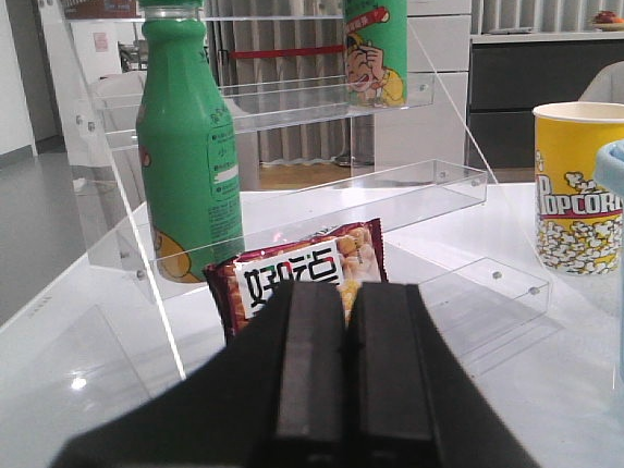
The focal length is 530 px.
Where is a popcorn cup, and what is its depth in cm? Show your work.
Pixel: (577, 191)
Edge pixels: (594, 102), (594, 274)
Apparent size = 274 - 102 = 172 px
Actual size: about 19.8 cm
Depth = focal length * actual size / apparent size = 530 * 19.8 / 172 = 61.0 cm
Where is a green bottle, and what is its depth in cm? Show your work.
Pixel: (186, 147)
Edge pixels: (136, 135), (232, 122)
Apparent size = sqrt((232 - 136)^2 + (135 - 122)^2) = 97 px
Actual size: about 6.4 cm
Depth = focal length * actual size / apparent size = 530 * 6.4 / 97 = 35.0 cm
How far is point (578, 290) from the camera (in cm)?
56.7
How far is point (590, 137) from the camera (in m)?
0.54
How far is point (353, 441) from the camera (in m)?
0.07
